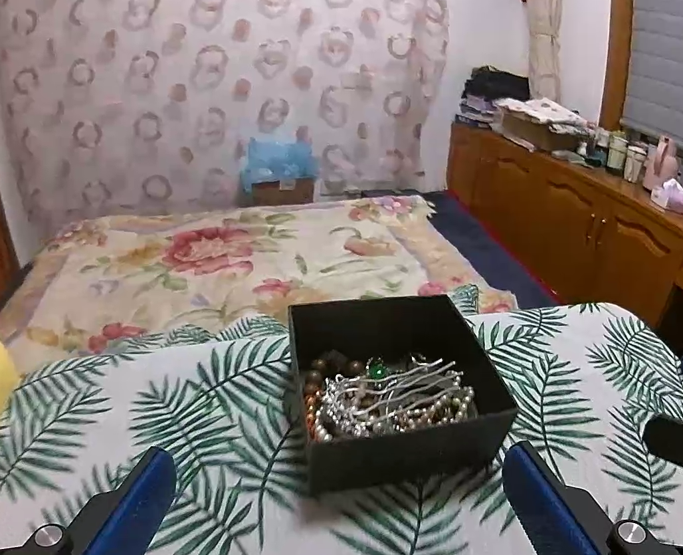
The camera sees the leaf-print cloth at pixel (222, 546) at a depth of 189 millimeters.
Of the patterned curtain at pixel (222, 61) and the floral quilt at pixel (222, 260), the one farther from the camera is the patterned curtain.
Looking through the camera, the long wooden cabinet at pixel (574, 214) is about 1426 millimeters away.
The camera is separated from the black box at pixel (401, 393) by 280 millimeters.
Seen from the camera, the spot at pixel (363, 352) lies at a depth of 323 millimeters.
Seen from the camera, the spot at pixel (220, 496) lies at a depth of 218 millimeters.
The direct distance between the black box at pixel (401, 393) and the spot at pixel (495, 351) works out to 123 millimeters.
